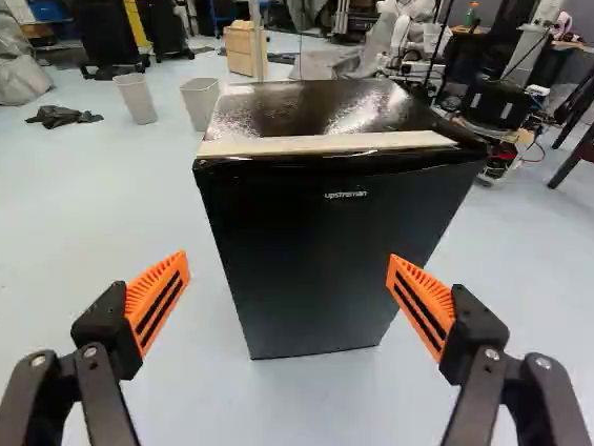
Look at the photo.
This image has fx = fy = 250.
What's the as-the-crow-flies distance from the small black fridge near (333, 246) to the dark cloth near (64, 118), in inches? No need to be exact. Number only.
123

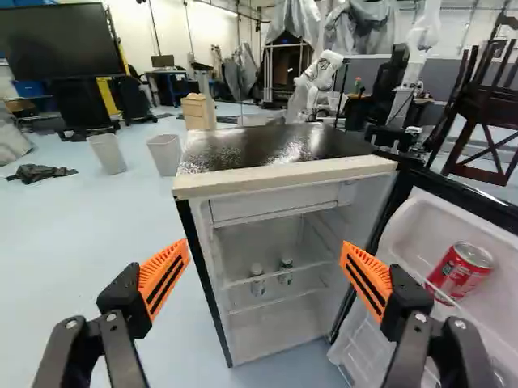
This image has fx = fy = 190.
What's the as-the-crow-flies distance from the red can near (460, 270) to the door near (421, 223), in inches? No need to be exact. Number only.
4

